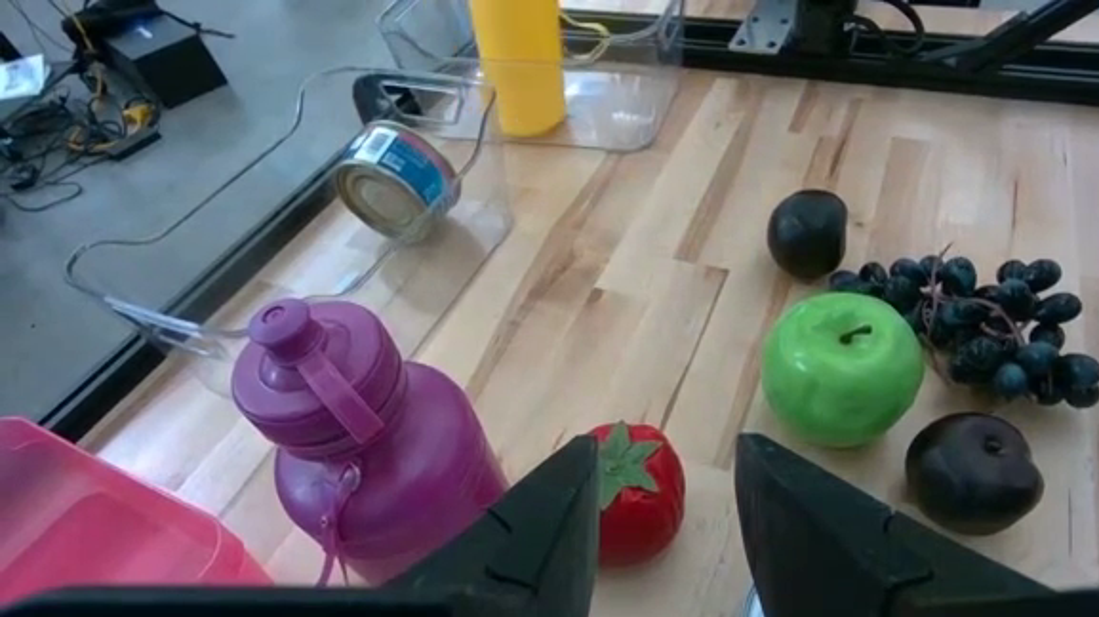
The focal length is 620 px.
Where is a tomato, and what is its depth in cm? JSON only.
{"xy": [640, 467], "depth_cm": 28.1}
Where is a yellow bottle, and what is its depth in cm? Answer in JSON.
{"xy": [519, 37], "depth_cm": 50.5}
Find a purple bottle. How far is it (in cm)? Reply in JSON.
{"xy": [387, 467], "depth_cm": 19.6}
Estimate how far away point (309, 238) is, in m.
0.52
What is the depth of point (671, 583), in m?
0.31
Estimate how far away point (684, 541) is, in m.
0.32
